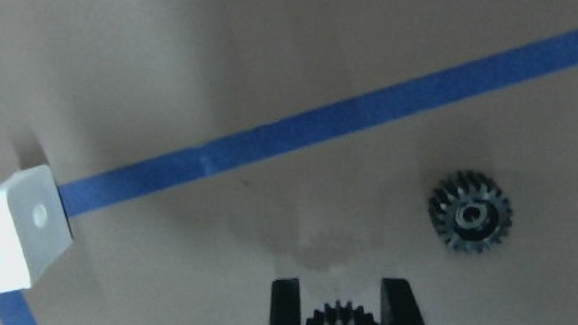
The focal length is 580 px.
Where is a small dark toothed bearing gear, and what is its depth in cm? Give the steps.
Pixel: (471, 210)
Edge pixels: (452, 175), (488, 247)
Apparent size = sqrt((488 - 452)^2 + (247 - 175)^2) = 80 px
Real size ≈ 2.3 cm
Distance from the camera = focal length * real size / apparent size = 580 * 2.3 / 80 = 16.7 cm
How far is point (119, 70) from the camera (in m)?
0.16
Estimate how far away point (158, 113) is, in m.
0.16
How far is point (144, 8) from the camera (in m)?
0.15
